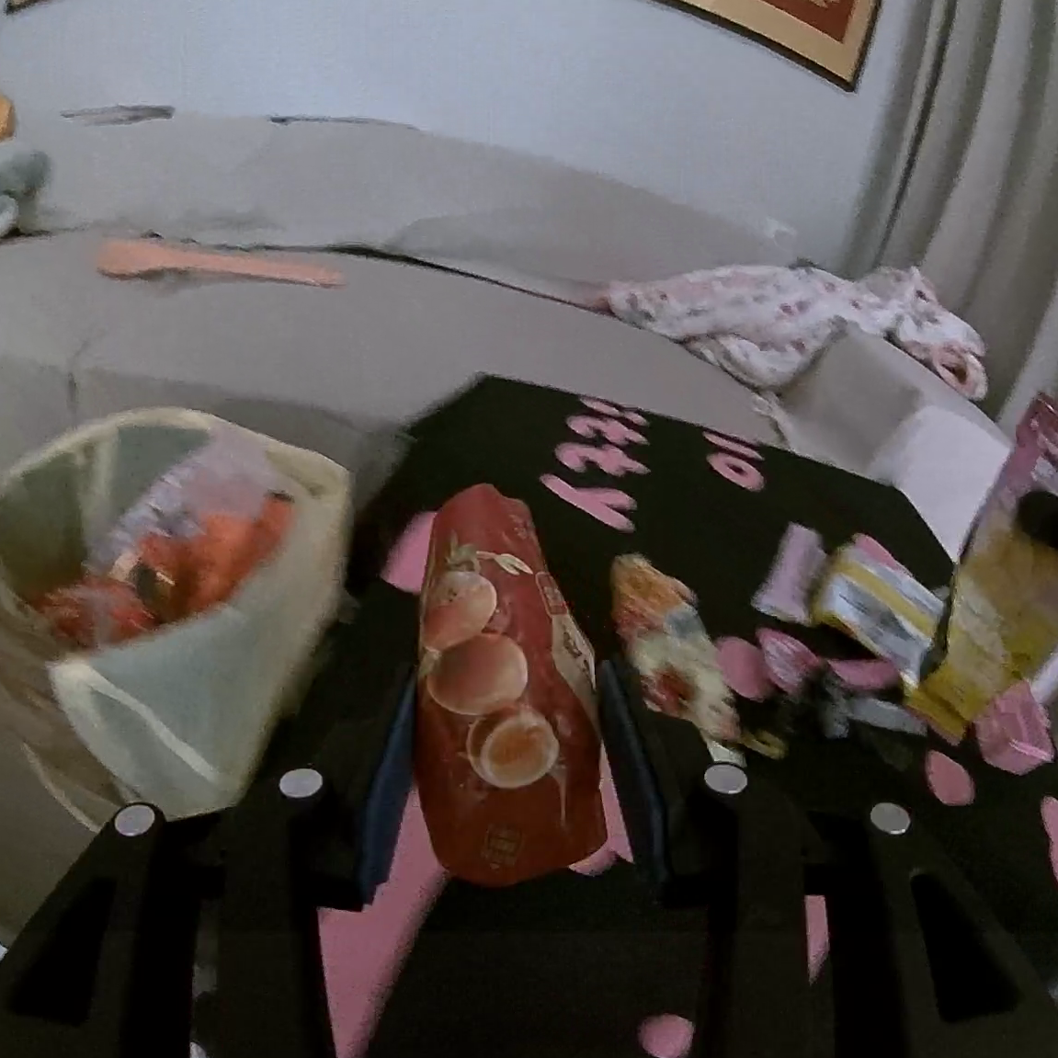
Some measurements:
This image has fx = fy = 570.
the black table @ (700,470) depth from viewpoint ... 498 mm
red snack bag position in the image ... (507,690)
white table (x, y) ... not visible
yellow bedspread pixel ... yellow bedspread not found
